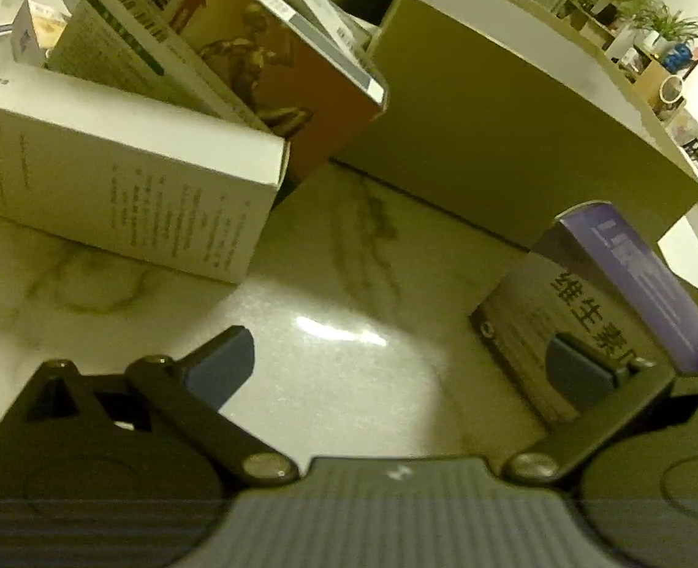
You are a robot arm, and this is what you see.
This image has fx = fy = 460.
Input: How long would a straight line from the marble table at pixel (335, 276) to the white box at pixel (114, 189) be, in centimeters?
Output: 12.5 cm.
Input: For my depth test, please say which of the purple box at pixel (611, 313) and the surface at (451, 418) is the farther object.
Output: The surface at (451, 418).
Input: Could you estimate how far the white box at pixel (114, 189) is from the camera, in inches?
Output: 5.9 in.
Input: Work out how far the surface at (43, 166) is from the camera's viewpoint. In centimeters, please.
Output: 13.9 cm.
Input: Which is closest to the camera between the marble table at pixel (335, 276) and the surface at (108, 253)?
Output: The surface at (108, 253).
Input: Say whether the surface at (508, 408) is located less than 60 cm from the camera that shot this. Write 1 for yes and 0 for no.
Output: 1
